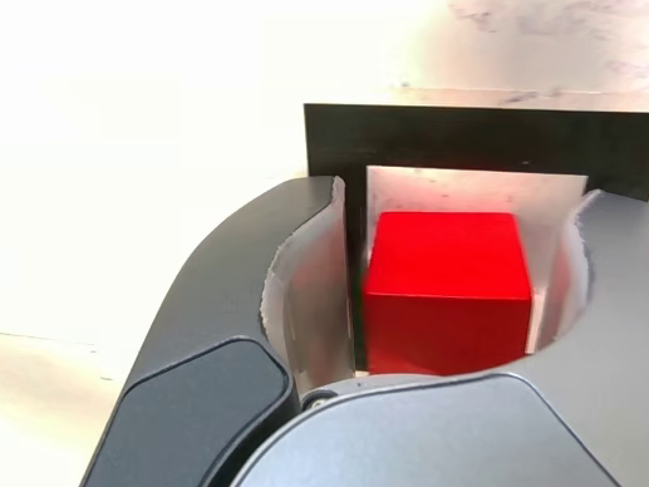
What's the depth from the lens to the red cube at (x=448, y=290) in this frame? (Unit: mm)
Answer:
approx. 117 mm
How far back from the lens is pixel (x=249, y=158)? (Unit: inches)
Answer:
approx. 5.9 in
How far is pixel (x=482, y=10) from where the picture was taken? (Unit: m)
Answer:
approx. 0.116 m
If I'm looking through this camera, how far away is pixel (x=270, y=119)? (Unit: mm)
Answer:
approx. 142 mm
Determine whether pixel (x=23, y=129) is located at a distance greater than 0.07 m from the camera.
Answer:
yes
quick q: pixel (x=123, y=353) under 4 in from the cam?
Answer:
no
